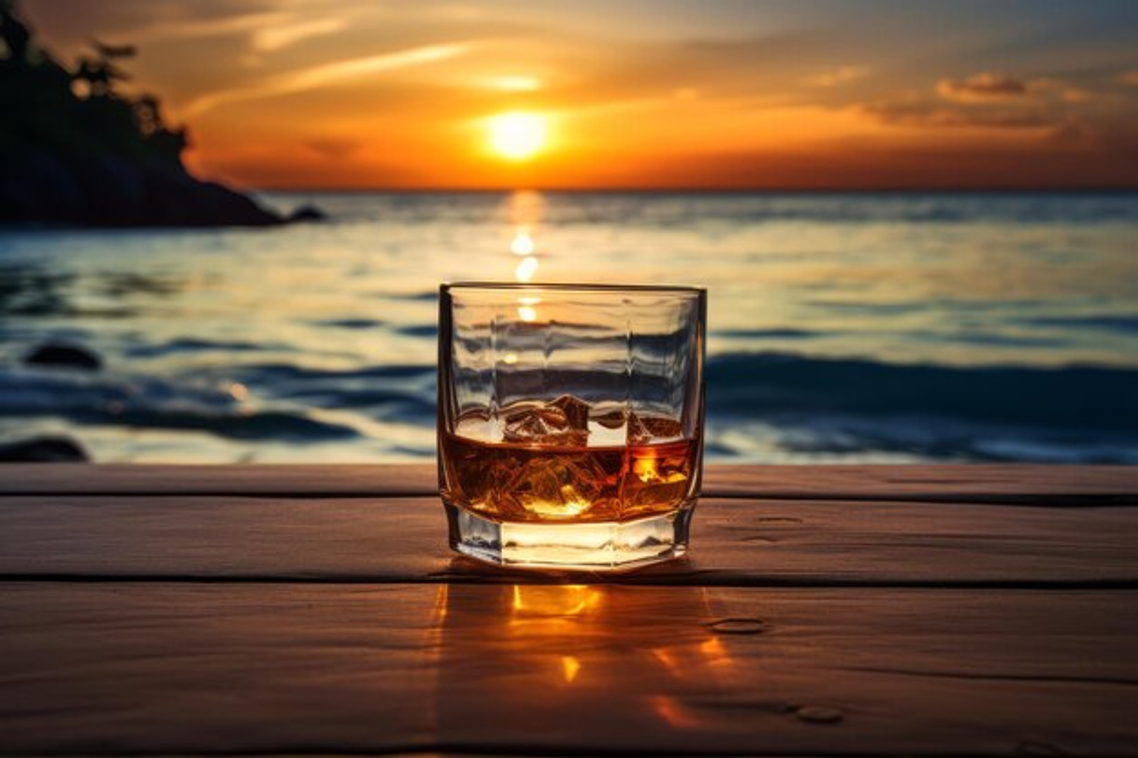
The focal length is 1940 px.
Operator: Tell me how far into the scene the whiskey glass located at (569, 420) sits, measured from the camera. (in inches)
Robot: ~24.8 in
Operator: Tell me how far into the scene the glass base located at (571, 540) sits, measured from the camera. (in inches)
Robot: ~24.2 in
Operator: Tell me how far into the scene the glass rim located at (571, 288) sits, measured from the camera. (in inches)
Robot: ~24.3 in
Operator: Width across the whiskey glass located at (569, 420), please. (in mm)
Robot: ~84 mm
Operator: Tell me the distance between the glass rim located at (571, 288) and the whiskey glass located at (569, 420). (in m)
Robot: ~0.044 m
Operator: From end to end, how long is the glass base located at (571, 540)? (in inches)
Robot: ~2.9 in
